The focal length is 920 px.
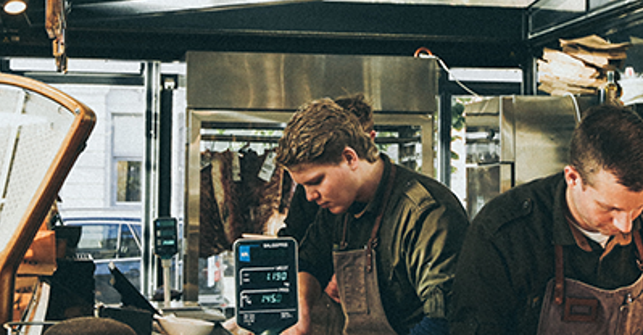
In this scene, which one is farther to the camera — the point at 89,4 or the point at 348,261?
the point at 89,4

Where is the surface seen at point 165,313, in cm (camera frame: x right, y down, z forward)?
(-94, 88, 552)

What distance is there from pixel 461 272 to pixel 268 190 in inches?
161

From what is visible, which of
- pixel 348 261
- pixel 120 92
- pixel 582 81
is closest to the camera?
pixel 348 261

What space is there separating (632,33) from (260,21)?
9.37 ft

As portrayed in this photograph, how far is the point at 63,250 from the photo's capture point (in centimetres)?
448

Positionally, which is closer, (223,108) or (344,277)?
(344,277)

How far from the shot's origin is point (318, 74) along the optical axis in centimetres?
679

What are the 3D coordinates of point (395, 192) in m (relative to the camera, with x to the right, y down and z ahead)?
(0.25, 0.08, 3.05)

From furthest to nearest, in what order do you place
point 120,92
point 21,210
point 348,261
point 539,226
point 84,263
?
point 120,92 → point 84,263 → point 348,261 → point 539,226 → point 21,210

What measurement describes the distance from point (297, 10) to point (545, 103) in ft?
7.11

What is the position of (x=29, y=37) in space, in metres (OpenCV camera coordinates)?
(-2.32, -1.02, 7.48)

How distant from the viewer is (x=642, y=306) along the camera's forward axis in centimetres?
261

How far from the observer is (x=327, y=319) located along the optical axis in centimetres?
376

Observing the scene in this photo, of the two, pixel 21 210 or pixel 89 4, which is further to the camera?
pixel 89 4

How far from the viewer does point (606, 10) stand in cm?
684

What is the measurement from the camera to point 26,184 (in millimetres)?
1968

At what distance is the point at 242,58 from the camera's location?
674 centimetres

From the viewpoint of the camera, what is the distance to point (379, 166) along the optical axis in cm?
310

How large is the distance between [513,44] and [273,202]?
279cm

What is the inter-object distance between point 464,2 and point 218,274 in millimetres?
3080

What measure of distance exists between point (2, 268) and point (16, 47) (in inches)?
240

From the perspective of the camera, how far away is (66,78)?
318 inches
